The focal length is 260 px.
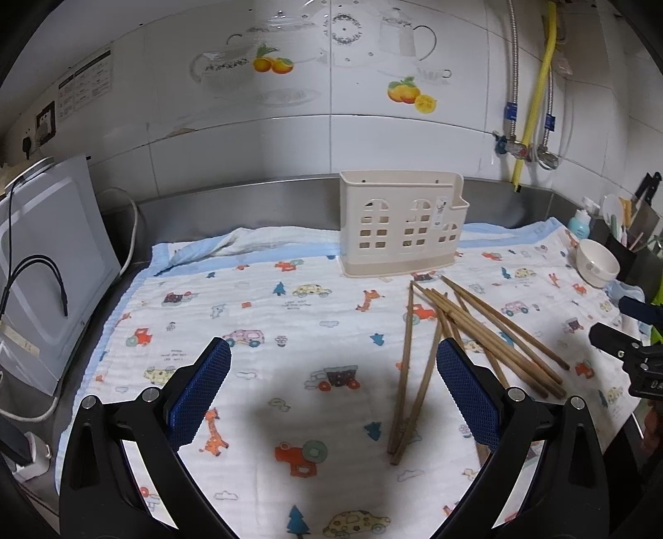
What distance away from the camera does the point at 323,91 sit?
1.136 feet

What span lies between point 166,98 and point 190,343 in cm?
39.4

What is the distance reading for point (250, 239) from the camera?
0.414 m

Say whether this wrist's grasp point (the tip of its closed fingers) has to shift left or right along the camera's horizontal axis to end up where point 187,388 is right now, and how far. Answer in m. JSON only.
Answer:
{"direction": "left", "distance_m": 0.048}

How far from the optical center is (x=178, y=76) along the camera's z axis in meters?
0.272

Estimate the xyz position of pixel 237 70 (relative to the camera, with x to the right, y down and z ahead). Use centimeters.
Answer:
(-15.4, -31.7, 29.6)

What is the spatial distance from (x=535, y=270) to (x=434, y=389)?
345 millimetres

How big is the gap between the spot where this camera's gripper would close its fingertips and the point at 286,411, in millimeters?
131

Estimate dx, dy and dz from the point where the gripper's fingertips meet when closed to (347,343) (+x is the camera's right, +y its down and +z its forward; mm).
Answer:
(16, 49, 144)

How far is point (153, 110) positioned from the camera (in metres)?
0.295

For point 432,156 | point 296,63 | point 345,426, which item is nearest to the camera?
point 345,426

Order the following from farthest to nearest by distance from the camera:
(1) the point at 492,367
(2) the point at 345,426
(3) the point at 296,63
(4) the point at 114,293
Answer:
(4) the point at 114,293 → (3) the point at 296,63 → (1) the point at 492,367 → (2) the point at 345,426

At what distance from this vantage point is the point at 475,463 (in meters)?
0.150

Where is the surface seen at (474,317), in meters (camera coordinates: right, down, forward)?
(0.176, 0.062, 0.282)

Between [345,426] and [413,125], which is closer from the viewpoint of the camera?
[345,426]

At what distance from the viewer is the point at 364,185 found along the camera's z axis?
11.54 inches

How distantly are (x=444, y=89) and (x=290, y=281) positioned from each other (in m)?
0.446

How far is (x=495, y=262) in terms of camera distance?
0.405 meters

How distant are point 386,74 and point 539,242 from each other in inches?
19.80

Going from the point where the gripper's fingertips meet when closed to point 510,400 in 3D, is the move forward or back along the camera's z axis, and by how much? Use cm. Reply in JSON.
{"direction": "back", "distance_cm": 7.2}

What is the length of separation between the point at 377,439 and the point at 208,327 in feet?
0.762

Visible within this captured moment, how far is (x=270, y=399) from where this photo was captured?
0.707 ft

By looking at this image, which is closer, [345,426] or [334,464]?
[334,464]

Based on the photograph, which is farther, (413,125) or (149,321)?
(413,125)

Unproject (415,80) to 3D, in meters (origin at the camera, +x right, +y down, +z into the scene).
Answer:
(0.147, -0.337, 0.349)

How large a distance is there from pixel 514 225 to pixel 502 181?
0.134 m

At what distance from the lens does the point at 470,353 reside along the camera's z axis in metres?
0.255
